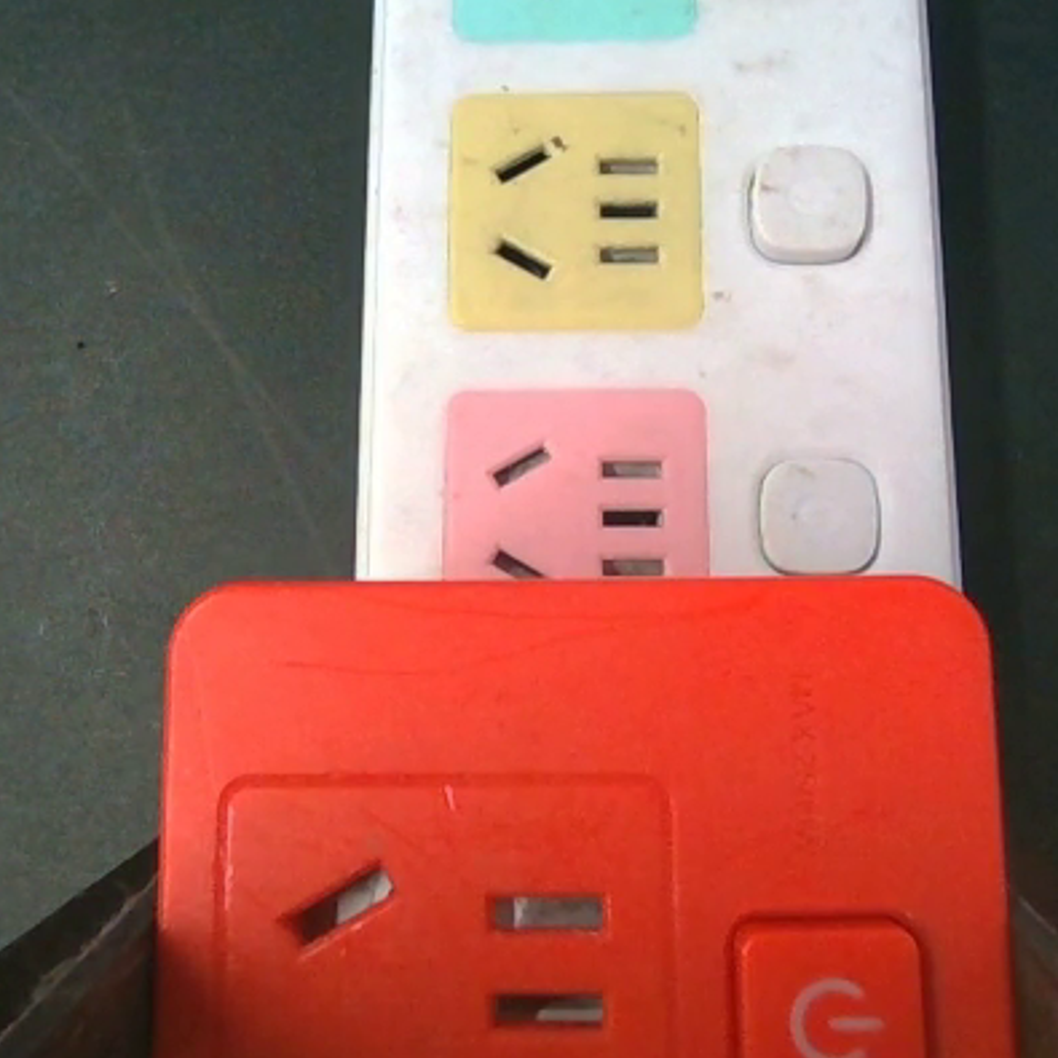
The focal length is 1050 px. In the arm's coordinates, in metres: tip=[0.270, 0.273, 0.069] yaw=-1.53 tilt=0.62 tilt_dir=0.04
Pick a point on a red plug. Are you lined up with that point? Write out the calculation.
Red plug: at (563, 866)
Going straight down, the gripper lands at: (579, 874)
Offset right in the picture: about -0.001 m
Offset up in the picture: about 0.005 m
Picture right, in the arm's axes = (cos(yaw), sin(yaw)) = (cos(-1.53), sin(-1.53)) = (0.041, -0.999)
Picture up, in the arm's axes = (-sin(yaw), cos(yaw)) = (0.999, 0.041)
Move = offset right * picture right + offset up * picture up = -0.001 * (0.041, -0.999) + 0.005 * (0.999, 0.041) = (0.005, 0.001) m
Goal = tip + move = (0.270, 0.273) + (0.005, 0.001) = (0.275, 0.274) m
Distance to move = sqrt(0.005^2 + 0.001^2) = 0.005 m
Lined up (within 0.02 m)? 0.005 < 0.02, so yes
